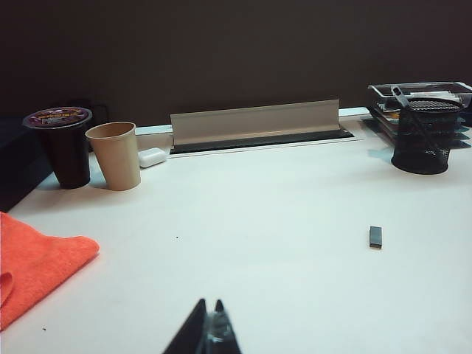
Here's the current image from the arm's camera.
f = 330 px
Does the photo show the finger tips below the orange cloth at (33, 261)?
yes

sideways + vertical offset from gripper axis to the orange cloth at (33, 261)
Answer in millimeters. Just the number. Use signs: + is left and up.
227, -186

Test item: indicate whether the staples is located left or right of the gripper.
right

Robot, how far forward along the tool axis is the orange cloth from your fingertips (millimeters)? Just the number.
218

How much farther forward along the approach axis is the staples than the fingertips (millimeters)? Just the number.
239

